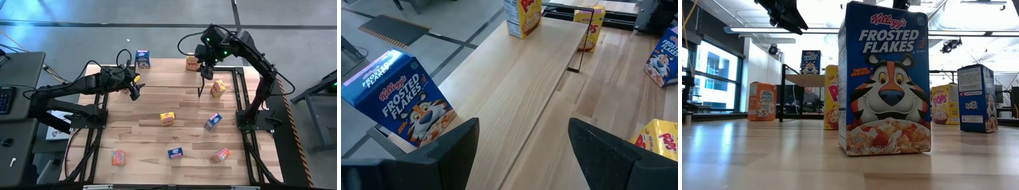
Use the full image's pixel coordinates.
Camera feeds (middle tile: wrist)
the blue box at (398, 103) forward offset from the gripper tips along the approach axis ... 7 centimetres
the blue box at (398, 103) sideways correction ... 13 centimetres left
